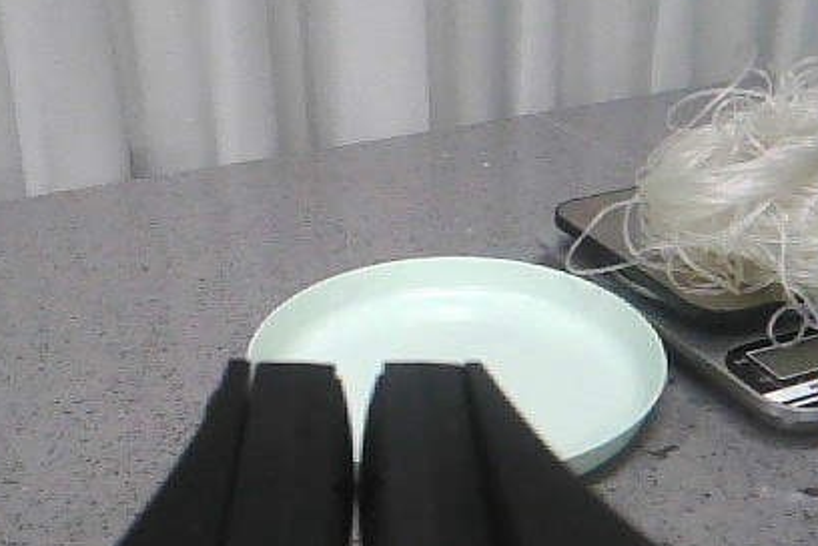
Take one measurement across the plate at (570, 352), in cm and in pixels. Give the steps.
Actual size ≈ 18.2 cm
Edges: (249, 347), (663, 373)
Size in pixels = √((663 − 249)² + (373 − 347)²) = 415 px
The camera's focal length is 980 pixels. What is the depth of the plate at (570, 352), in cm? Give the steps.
Depth = focal length × actual size ÷ size in pixels = 980 × 18.2 ÷ 415 = 43.0 cm
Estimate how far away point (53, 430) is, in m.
0.43
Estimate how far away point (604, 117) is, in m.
0.82
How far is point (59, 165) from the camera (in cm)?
71.6
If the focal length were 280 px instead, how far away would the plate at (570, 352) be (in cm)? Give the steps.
Depth = focal length × actual size ÷ size in pixels = 280 × 18.2 ÷ 415 = 12.3 cm
